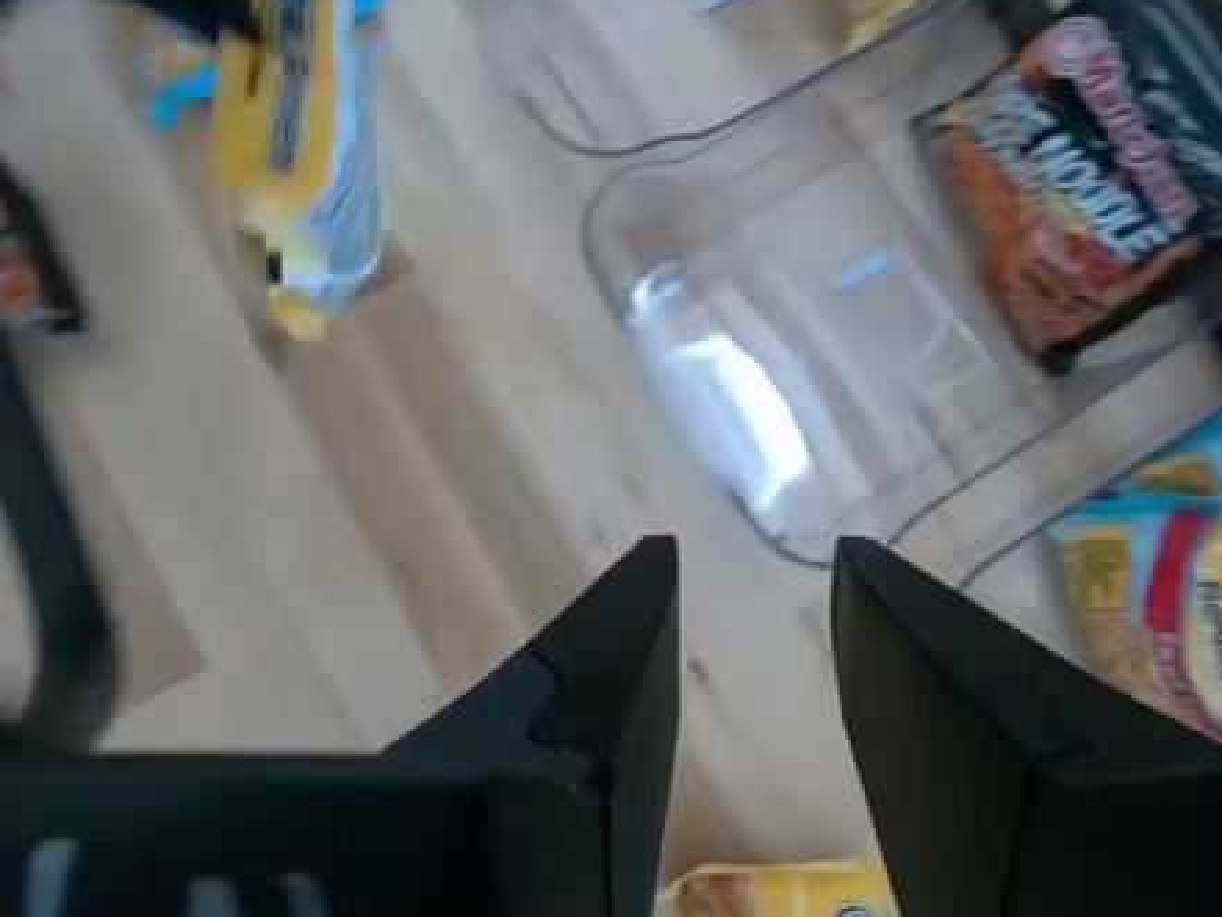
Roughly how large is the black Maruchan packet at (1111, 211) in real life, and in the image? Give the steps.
Real span ≈ 12.2 cm
Edge pixels: (1025, 44), (1159, 302)
Span in pixels = sqrt((1159 - 1025)^2 + (302 - 44)^2) = 291 px
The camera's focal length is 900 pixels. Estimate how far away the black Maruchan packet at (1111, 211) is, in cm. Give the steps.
Depth = focal length * real span / span in pixels = 900 * 12.2 / 291 = 37.7 cm
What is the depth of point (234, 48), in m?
0.229
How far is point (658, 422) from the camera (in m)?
0.428
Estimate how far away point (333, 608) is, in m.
0.409
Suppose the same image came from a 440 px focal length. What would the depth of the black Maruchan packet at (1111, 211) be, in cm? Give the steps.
Depth = focal length * real span / span in pixels = 440 * 12.2 / 291 = 18.4 cm
